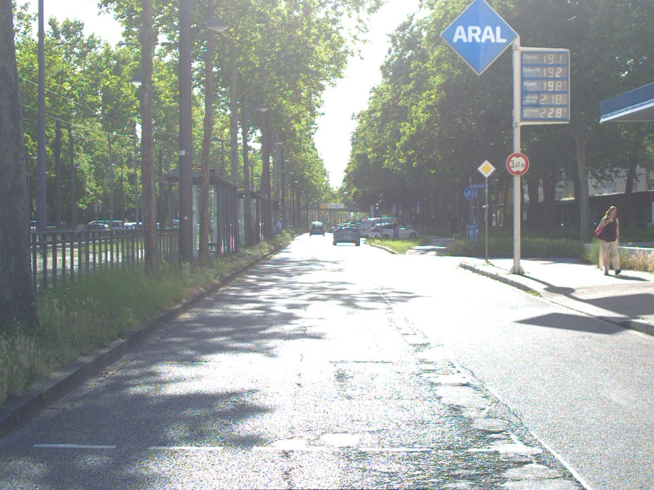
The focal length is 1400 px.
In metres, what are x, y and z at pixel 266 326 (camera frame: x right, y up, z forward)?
(-0.85, -1.14, 19.56)

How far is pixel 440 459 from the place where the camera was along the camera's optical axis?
893 cm

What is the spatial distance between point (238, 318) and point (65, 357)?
8235 millimetres

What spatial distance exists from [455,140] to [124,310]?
60778mm

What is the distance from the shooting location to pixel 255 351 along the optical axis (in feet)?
52.5

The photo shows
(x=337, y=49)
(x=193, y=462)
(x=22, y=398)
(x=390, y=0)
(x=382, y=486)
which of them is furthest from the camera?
(x=337, y=49)

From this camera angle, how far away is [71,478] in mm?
8172

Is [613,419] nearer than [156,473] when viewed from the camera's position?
No

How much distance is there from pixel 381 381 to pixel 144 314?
623 cm

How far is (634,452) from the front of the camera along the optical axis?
9341mm

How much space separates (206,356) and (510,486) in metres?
7.60

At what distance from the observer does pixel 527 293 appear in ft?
97.7

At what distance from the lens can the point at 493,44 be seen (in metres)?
36.5

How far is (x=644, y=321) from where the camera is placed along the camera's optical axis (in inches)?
802

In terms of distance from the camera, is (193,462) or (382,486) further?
(193,462)

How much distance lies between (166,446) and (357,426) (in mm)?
1618

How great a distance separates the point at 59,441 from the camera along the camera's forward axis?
9.54m

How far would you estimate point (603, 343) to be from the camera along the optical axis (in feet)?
58.3

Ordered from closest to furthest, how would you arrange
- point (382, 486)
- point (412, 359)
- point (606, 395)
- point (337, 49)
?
1. point (382, 486)
2. point (606, 395)
3. point (412, 359)
4. point (337, 49)

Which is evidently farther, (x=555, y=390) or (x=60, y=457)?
(x=555, y=390)

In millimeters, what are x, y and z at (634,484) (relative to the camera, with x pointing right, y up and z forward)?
(1803, -1394, 8222)

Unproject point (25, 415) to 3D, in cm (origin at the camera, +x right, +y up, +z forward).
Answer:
(-219, -123, 1017)

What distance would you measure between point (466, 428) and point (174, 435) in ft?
7.06
